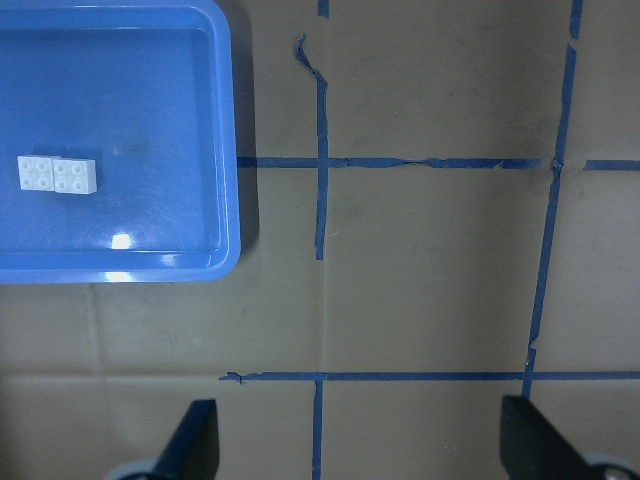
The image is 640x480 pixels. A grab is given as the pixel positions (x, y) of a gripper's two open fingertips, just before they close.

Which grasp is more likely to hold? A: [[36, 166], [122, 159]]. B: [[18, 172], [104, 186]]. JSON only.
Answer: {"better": "B", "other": "finger_hits_object"}

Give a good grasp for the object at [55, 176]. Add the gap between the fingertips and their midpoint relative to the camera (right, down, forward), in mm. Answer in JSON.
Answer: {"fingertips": [[59, 145], [62, 201]], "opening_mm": 54, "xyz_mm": [-255, -67, 454]}

